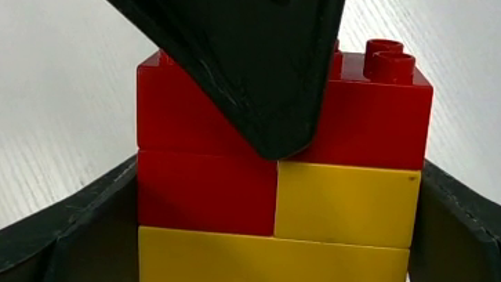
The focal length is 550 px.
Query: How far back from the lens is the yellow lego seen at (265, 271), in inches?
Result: Roughly 5.0 inches.
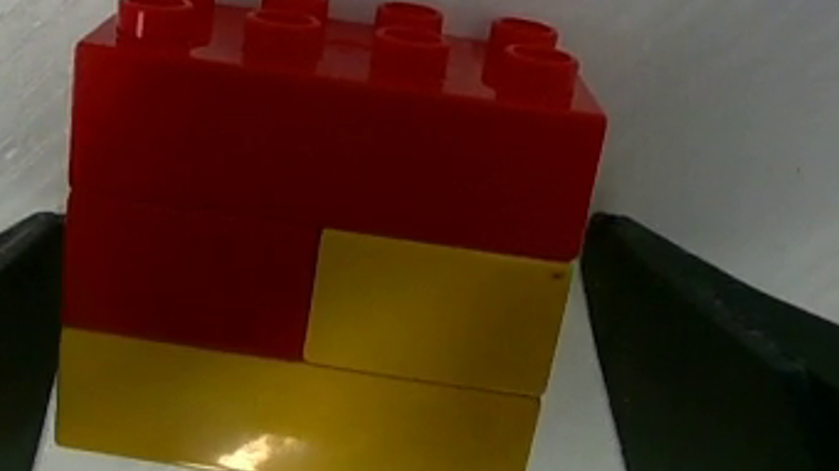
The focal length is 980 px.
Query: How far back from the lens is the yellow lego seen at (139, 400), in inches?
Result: Roughly 5.0 inches.
